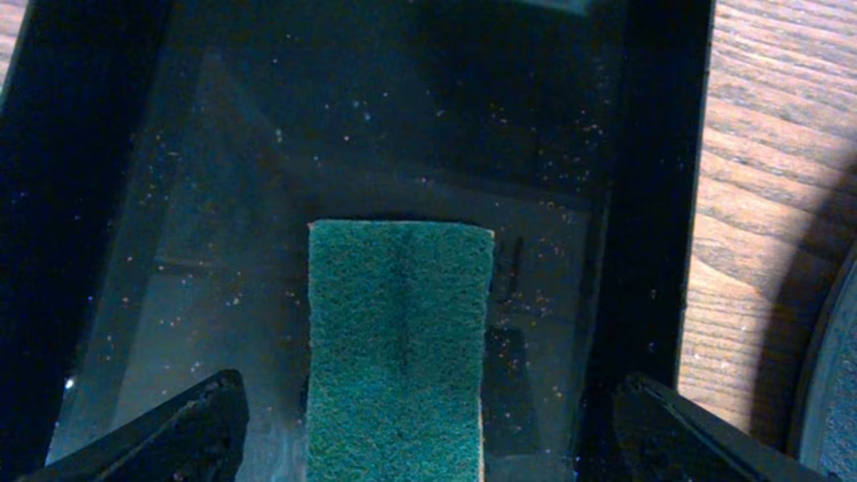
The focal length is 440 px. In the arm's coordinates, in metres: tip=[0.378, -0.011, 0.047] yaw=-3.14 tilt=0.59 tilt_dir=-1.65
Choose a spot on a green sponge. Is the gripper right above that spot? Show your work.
Green sponge: at (399, 273)
Going straight down, the gripper lands at: (421, 369)
Offset right in the image ~ -0.007 m
Offset up in the image ~ 0.028 m
Image right, in the arm's axes = (cos(yaw), sin(yaw)) = (cos(-3.14), sin(-3.14)) = (-1.000, -0.002)
Image up, in the arm's axes = (-sin(yaw), cos(yaw)) = (0.002, -1.000)
Move = offset right * image right + offset up * image up = -0.007 * (-1.000, -0.002) + 0.028 * (0.002, -1.000) = (0.007, -0.028) m
Goal = tip + move = (0.378, -0.011) + (0.007, -0.028) = (0.385, -0.039) m
Length of the move = sqrt(0.007**2 + (-0.028)**2) = 0.029 m
Lined up (within 0.02 m)? 0.029 >= 0.02, so no
